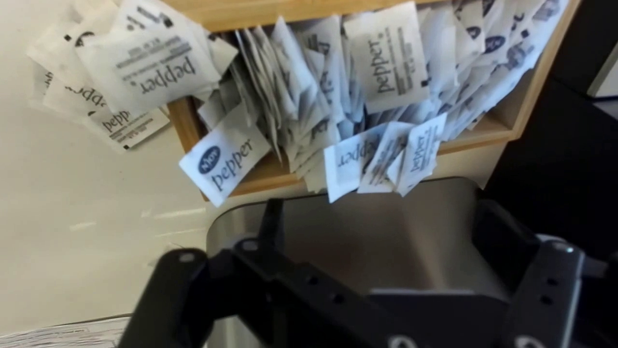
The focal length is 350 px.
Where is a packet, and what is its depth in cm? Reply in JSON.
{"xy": [226, 153], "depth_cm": 14.6}
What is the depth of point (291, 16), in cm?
12.8
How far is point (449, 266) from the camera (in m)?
0.246
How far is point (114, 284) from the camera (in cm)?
29.6
